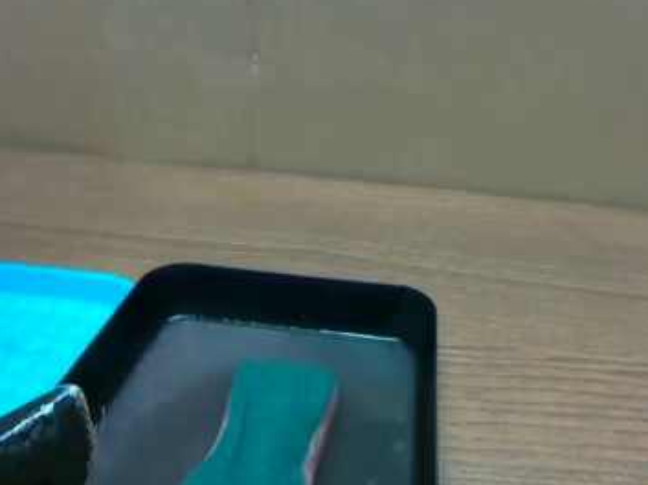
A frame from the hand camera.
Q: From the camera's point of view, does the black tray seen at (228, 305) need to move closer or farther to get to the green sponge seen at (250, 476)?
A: Closer
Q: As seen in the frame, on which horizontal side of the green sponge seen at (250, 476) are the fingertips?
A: Right
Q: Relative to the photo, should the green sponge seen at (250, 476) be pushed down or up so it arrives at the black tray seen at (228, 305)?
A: Up
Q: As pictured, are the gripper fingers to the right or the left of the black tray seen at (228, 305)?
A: Right
